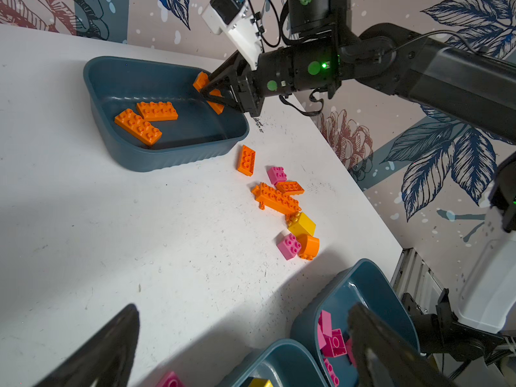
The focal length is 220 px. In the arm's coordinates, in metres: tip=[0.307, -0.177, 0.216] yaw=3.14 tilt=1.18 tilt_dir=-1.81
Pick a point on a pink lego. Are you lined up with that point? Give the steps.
Pink lego: pixel (288, 246)
Spot straight below the gripper: (146, 347)
Offset right in the picture ≈ 0.202 m
Offset up in the picture ≈ 0.141 m
Picture right, in the arm's axes = (cos(yaw), sin(yaw)) = (cos(3.14), sin(3.14)) = (-1.000, 0.002)
Picture up, in the arm's axes = (-sin(yaw), cos(yaw)) = (-0.002, -1.000)
Move = offset right * picture right + offset up * picture up = 0.202 * (-1.000, 0.002) + 0.141 * (-0.002, -1.000) = (-0.202, -0.141) m
New position = tip + move = (0.307, -0.177) + (-0.202, -0.141) = (0.105, -0.318) m
Distance to move = sqrt((-0.202)^2 + (-0.141)^2) = 0.246 m
Lined up (within 0.02 m)? 0.246 >= 0.02, so no
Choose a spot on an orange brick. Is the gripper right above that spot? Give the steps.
Orange brick: pixel (129, 121)
Spot straight below the gripper: (146, 347)
Offset right in the picture ≈ -0.097 m
Offset up in the picture ≈ 0.267 m
Picture right, in the arm's axes = (cos(yaw), sin(yaw)) = (cos(3.14), sin(3.14)) = (-1.000, 0.002)
Picture up, in the arm's axes = (-sin(yaw), cos(yaw)) = (-0.002, -1.000)
Move = offset right * picture right + offset up * picture up = -0.097 * (-1.000, 0.002) + 0.267 * (-0.002, -1.000) = (0.096, -0.267) m
New position = tip + move = (0.307, -0.177) + (0.096, -0.267) = (0.403, -0.444) m
Distance to move = sqrt(0.096^2 + (-0.267)^2) = 0.284 m
Lined up (within 0.02 m)? 0.284 >= 0.02, so no
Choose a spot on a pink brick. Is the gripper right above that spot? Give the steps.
Pink brick: pixel (327, 332)
Spot straight below the gripper: (146, 347)
Offset right in the picture ≈ 0.247 m
Offset up in the picture ≈ 0.019 m
Picture right, in the arm's axes = (cos(yaw), sin(yaw)) = (cos(3.14), sin(3.14)) = (-1.000, 0.002)
Picture up, in the arm's axes = (-sin(yaw), cos(yaw)) = (-0.002, -1.000)
Move = offset right * picture right + offset up * picture up = 0.247 * (-1.000, 0.002) + 0.019 * (-0.002, -1.000) = (-0.247, -0.019) m
New position = tip + move = (0.307, -0.177) + (-0.247, -0.019) = (0.060, -0.196) m
Distance to move = sqrt((-0.247)^2 + (-0.019)^2) = 0.248 m
Lined up (within 0.02 m)? 0.248 >= 0.02, so no
